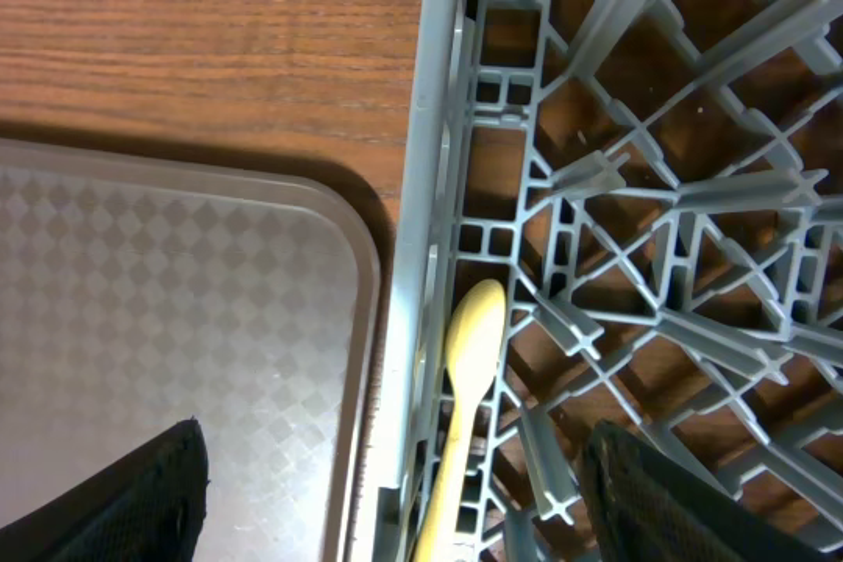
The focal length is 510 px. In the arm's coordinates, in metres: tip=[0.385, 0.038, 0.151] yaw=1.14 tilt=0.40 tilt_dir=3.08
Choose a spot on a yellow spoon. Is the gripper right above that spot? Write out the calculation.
Yellow spoon: pixel (475, 334)
Spot straight below the gripper: (419, 379)
Offset right in the picture ≈ 0.018 m
Offset up in the picture ≈ 0.005 m
Picture right, in the arm's axes = (cos(yaw), sin(yaw)) = (cos(1.14), sin(1.14)) = (0.418, 0.909)
Picture up, in the arm's axes = (-sin(yaw), cos(yaw)) = (-0.909, 0.418)
Move = offset right · picture right + offset up · picture up = 0.018 · (0.418, 0.909) + 0.005 · (-0.909, 0.418) = (0.003, 0.018) m
New position = tip + move = (0.385, 0.038) + (0.003, 0.018) = (0.388, 0.056) m
Distance to move = √(0.003² + 0.018²) = 0.018 m
Lined up (within 0.02 m)? 0.018 < 0.02, so yes
